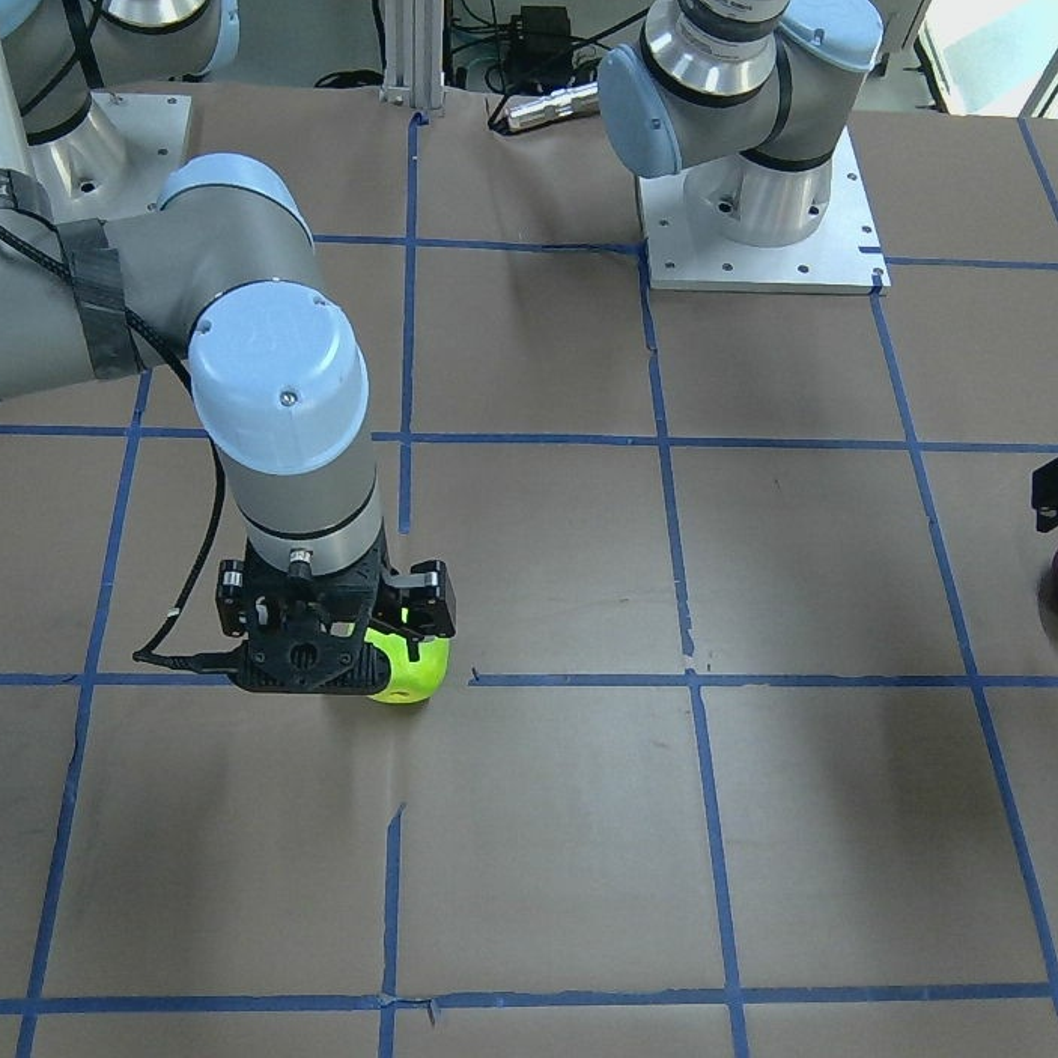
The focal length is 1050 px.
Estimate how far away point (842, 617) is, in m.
0.90
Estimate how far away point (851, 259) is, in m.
1.10
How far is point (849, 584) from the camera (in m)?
0.92
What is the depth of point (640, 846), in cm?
79.6
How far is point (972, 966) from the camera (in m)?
0.76
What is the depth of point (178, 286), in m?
0.52
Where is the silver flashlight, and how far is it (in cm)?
(575, 100), 115.3 cm
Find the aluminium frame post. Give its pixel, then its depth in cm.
(414, 6), 109.0 cm
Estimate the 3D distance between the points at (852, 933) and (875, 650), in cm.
23.6
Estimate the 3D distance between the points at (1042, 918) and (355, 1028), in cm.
51.2
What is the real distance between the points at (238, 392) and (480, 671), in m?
0.46
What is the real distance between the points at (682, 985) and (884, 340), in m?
0.65
